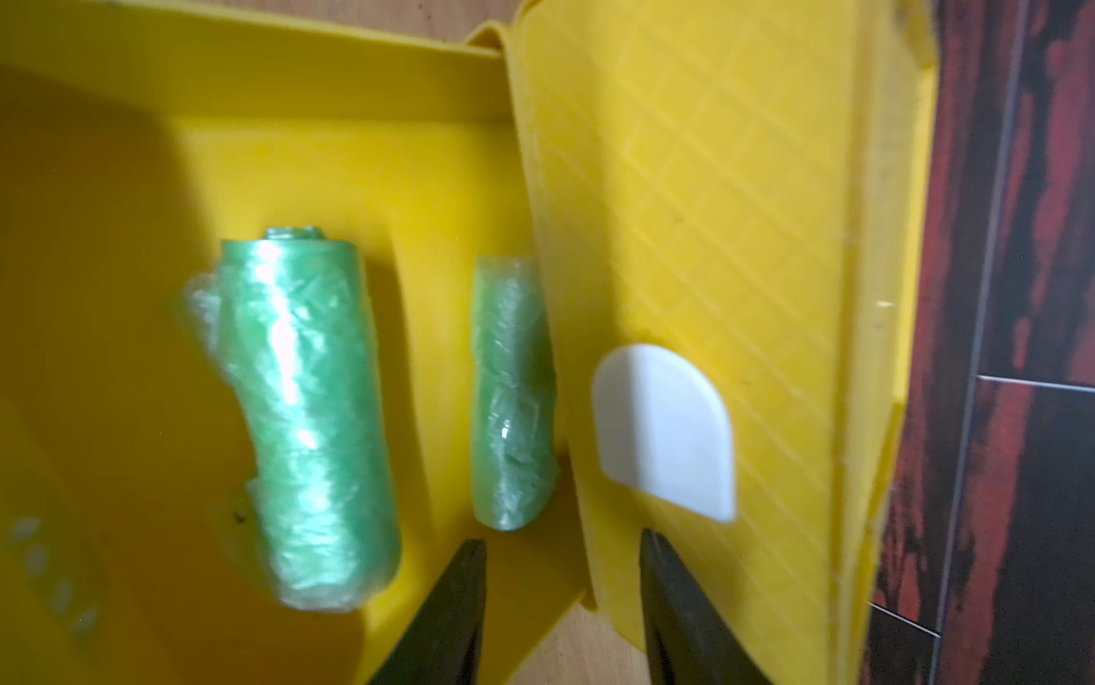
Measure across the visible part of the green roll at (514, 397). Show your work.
Physical size ≈ 10.8 cm
Edges: (514, 259), (514, 529)
Apparent size = 529 − 259 = 270 px
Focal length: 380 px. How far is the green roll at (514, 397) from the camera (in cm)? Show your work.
Depth = focal length × physical size ÷ apparent size = 380 × 10.8 ÷ 270 = 15.2 cm
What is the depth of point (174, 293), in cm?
11.0
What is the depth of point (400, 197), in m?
0.151
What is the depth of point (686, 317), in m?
0.086
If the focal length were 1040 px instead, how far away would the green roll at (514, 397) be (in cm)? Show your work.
Depth = focal length × physical size ÷ apparent size = 1040 × 10.8 ÷ 270 = 41.6 cm
